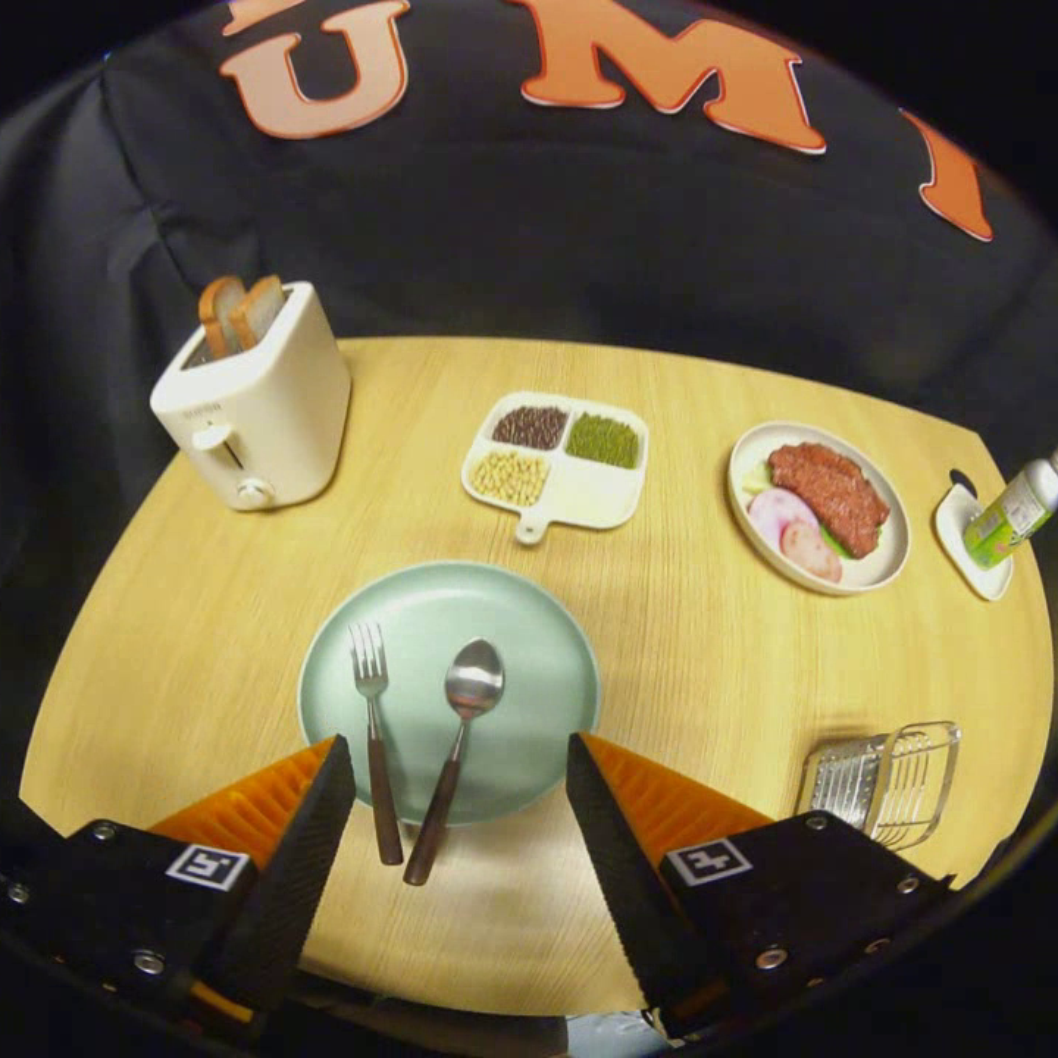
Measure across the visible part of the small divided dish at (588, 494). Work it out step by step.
True size: about 17.1 cm
Opposite edges: (467, 454), (641, 489)
Apparent size = sqrt((641 - 467)^2 + (489 - 454)^2) = 177 px
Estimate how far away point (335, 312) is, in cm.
74.3
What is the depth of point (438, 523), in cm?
43.0
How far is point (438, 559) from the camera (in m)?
0.407
